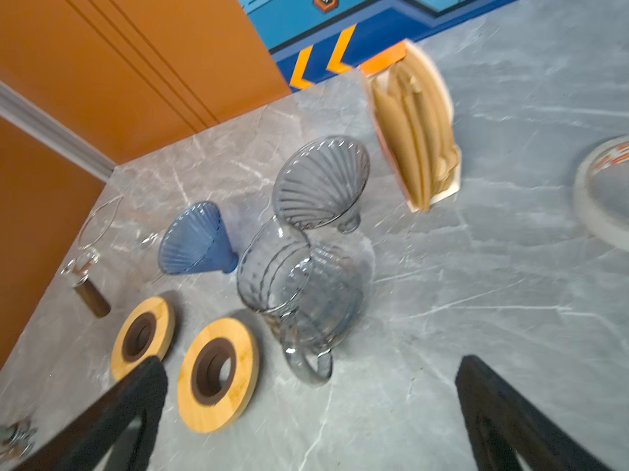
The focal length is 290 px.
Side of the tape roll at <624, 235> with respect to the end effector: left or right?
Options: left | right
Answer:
right
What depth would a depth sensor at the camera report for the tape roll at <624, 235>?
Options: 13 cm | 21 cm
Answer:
21 cm
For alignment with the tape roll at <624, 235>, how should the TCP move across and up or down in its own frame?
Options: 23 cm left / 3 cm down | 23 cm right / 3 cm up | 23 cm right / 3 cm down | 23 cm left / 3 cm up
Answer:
23 cm right / 3 cm down
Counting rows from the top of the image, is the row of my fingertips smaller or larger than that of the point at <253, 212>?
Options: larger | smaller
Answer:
larger
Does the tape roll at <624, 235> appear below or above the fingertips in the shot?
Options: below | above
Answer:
above
